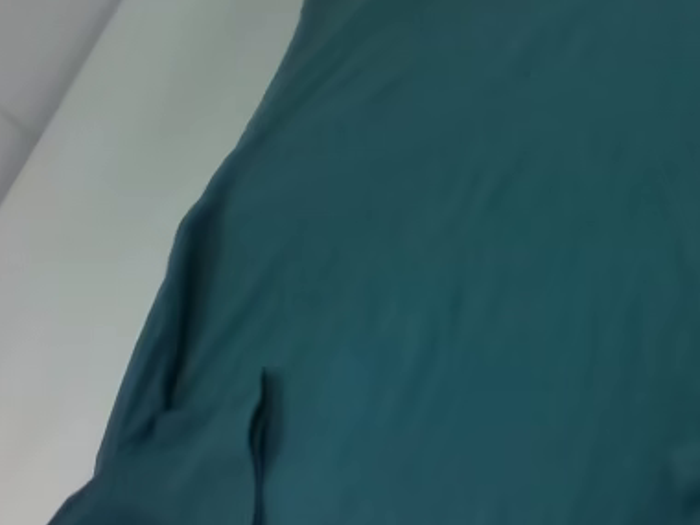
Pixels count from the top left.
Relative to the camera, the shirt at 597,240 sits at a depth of 44.1 cm.
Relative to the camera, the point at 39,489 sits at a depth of 66.3 cm.
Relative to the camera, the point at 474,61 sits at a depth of 61.1 cm.
